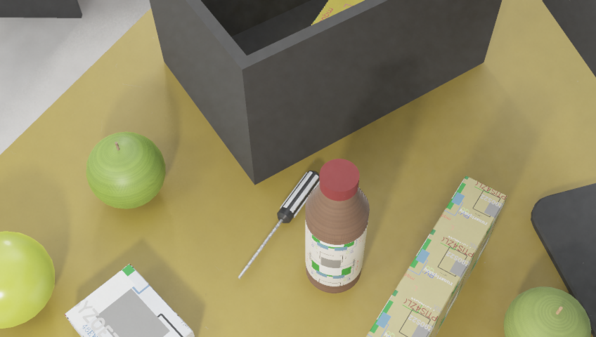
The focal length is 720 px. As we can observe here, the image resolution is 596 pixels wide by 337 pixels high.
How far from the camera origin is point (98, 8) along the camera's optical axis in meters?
2.054

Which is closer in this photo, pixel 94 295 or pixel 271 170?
pixel 94 295

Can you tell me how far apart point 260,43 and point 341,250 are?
328 mm

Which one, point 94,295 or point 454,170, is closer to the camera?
point 94,295

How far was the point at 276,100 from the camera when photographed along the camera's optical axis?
636 mm

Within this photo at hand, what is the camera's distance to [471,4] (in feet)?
2.314

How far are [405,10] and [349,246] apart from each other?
0.223 meters

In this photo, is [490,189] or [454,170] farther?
[454,170]

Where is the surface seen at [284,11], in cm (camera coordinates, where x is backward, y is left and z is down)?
(-85.2, 1.5, -18.6)

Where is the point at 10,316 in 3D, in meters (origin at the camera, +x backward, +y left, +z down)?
(-0.594, 0.237, 0.123)

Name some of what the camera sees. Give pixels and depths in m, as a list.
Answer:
- screwdriver [290,207]: 0.685 m
- bottle [336,228]: 0.559 m

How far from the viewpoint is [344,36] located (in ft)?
2.050

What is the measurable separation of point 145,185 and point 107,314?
0.122m

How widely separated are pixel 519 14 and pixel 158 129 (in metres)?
0.443

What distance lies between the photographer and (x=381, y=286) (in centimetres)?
65.5

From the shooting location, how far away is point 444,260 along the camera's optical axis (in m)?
0.562

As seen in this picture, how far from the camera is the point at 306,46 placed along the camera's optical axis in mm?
605

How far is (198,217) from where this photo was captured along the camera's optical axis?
0.698 metres
